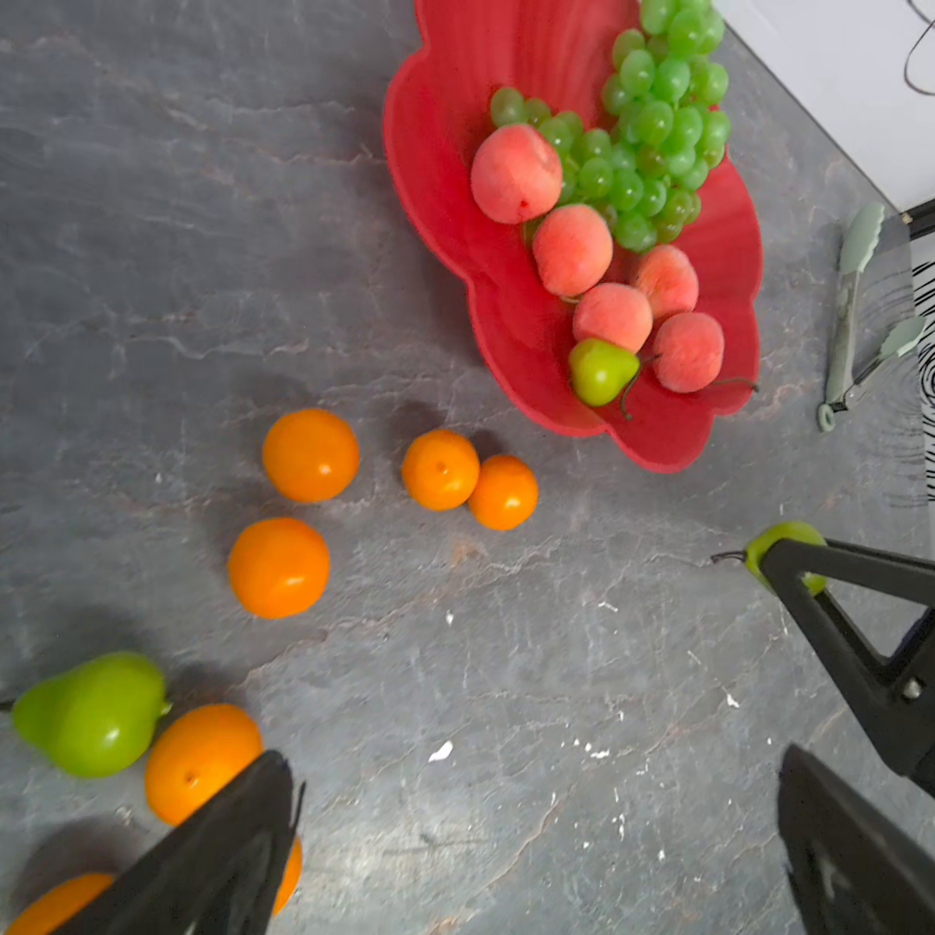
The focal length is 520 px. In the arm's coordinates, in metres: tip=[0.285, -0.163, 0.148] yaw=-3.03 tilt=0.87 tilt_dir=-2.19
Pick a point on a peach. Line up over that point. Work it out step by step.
Peach: pixel (519, 167)
Going straight down, the gripper lands at: (314, 651)
Error right in the image ≈ 0.068 m
Error up in the image ≈ 0.200 m
Image right, in the arm's axes = (cos(yaw), sin(yaw)) = (cos(-3.03), sin(-3.03)) = (-0.994, -0.111)
Image up, in the arm's axes = (-sin(yaw), cos(yaw)) = (0.111, -0.994)
Move = error right × image right + error up × image up = 0.068 × (-0.994, -0.111) + 0.200 × (0.111, -0.994) = (-0.045, -0.206) m
Goal = tip + move = (0.285, -0.163) + (-0.045, -0.206) = (0.240, -0.369) m
Length of the move = √((-0.045)² + (-0.206)²) = 0.211 m
Lined up before the move (within 0.02 m)? 0.211 ≥ 0.02, so no
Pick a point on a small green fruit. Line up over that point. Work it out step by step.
Small green fruit: pixel (87, 715)
Going straight down, the gripper lands at: (314, 651)
Error right in the image ≈ -0.067 m
Error up in the image ≈ -0.005 m
Image right, in the arm's axes = (cos(yaw), sin(yaw)) = (cos(-3.03), sin(-3.03)) = (-0.994, -0.111)
Image up, in the arm's axes = (-sin(yaw), cos(yaw)) = (0.111, -0.994)
Move = error right × image right + error up × image up = -0.067 × (-0.994, -0.111) + (-0.005) × (0.111, -0.994) = (0.066, 0.012) m
Goal = tip + move = (0.285, -0.163) + (0.066, 0.012) = (0.351, -0.151) m
Length of the move = √(0.066² + 0.012²) = 0.067 m
Lined up before the move (within 0.02 m)? 0.067 ≥ 0.02, so no
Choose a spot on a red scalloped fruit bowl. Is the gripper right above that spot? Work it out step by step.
Red scalloped fruit bowl: pixel (534, 47)
Going straight down, the gripper lands at: (314, 651)
Error right in the image ≈ 0.090 m
Error up in the image ≈ 0.284 m
Image right, in the arm's axes = (cos(yaw), sin(yaw)) = (cos(-3.03), sin(-3.03)) = (-0.994, -0.111)
Image up, in the arm's axes = (-sin(yaw), cos(yaw)) = (0.111, -0.994)
Move = error right × image right + error up × image up = 0.090 × (-0.994, -0.111) + 0.284 × (0.111, -0.994) = (-0.058, -0.292) m
Goal = tip + move = (0.285, -0.163) + (-0.058, -0.292) = (0.227, -0.455) m
Length of the move = √((-0.058)² + (-0.292)²) = 0.298 m
Lined up (within 0.02 m)? 0.298 ≥ 0.02, so no
